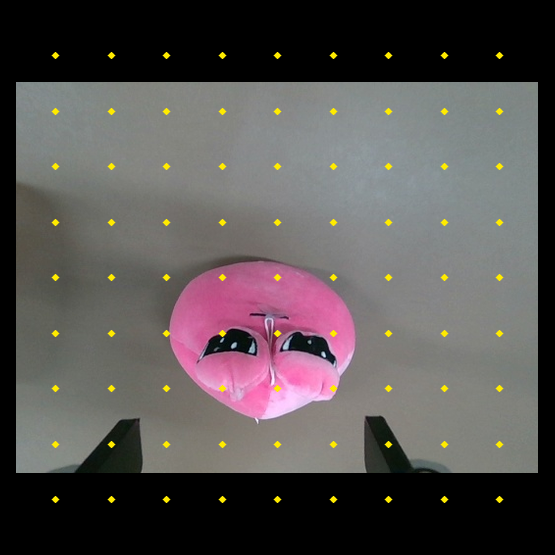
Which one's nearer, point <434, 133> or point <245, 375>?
Point <245, 375>

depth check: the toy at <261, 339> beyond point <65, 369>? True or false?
False

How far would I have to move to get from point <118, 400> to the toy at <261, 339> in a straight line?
29.6cm

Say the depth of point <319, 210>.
42.8cm

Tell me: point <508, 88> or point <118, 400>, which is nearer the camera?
Point <508, 88>

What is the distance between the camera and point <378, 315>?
45.3cm

